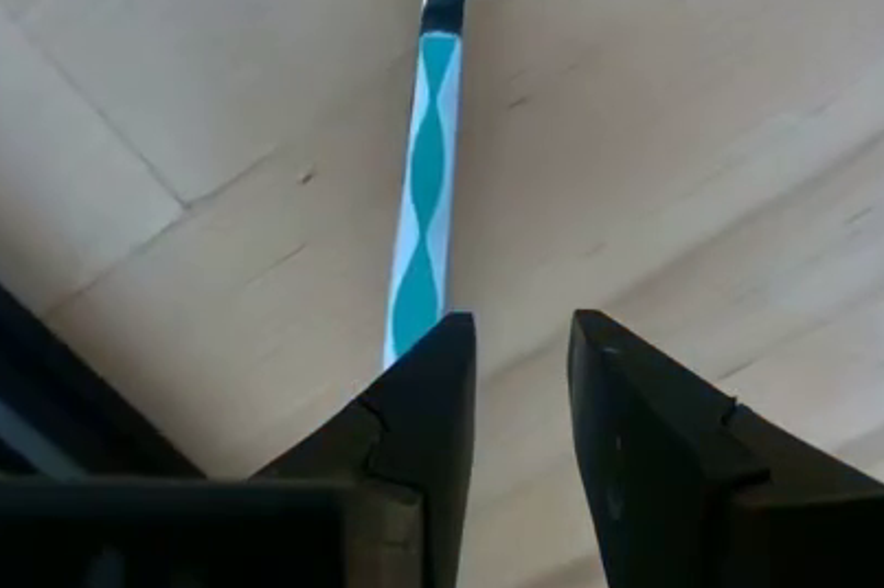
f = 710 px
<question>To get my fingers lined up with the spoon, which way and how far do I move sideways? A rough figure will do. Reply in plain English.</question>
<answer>Measured sideways from the fingers, the position of the spoon is 2 cm to the left.</answer>
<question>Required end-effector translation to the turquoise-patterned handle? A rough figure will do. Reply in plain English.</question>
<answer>To bring the fingertips to the turquoise-patterned handle, the gripper must move 2 cm to the left, 1 cm up and 3 cm forward.</answer>
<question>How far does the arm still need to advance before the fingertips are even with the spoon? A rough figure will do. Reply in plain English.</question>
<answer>The spoon lies ahead of the gripper tips, along the gripper axis, by 3 cm.</answer>
